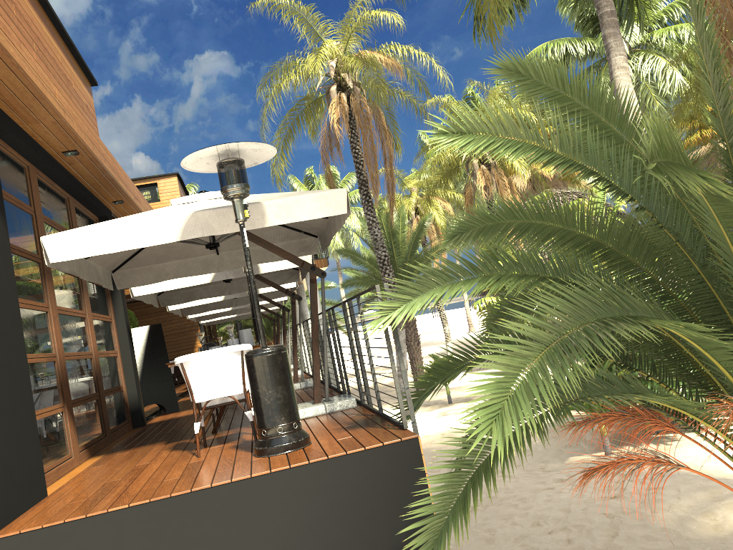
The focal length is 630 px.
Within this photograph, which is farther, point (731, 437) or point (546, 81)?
point (546, 81)

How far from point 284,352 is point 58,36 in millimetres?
5430

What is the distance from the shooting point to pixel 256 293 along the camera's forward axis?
14.9 ft

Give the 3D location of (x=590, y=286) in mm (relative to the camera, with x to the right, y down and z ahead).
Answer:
(1168, 125, 3303)

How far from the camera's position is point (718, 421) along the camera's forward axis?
3702mm

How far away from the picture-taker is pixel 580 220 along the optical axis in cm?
492

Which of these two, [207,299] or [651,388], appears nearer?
[651,388]

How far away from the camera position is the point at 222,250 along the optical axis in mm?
7314

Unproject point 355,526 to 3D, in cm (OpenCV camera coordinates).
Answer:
(-7, 161, 387)

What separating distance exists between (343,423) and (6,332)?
2.53 metres

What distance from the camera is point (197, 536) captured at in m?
3.71

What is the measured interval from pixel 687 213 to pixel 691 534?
3.55 metres

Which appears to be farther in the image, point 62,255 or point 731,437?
point 62,255

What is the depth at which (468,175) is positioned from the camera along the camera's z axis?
73.2ft

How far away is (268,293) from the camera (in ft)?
46.2

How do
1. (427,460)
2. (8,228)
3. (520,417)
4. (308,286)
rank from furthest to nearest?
(308,286) → (427,460) → (8,228) → (520,417)

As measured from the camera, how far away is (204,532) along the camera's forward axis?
372 cm

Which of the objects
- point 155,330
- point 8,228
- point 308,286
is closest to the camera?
point 8,228

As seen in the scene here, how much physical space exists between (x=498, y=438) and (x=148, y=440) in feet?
16.8

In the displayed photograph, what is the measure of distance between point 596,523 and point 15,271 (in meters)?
5.97

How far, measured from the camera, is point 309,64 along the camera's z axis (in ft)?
59.0

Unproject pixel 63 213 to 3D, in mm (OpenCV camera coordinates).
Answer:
(-3297, -542, 6902)

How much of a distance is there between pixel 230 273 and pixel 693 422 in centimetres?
567
